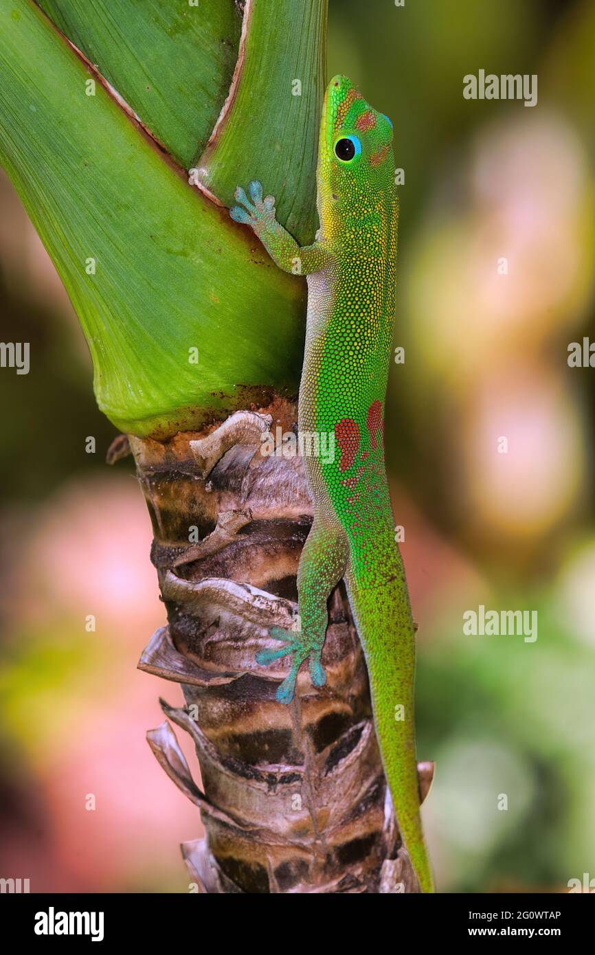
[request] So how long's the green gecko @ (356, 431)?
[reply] approx. 11.5 centimeters
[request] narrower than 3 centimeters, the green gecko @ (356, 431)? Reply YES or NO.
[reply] YES
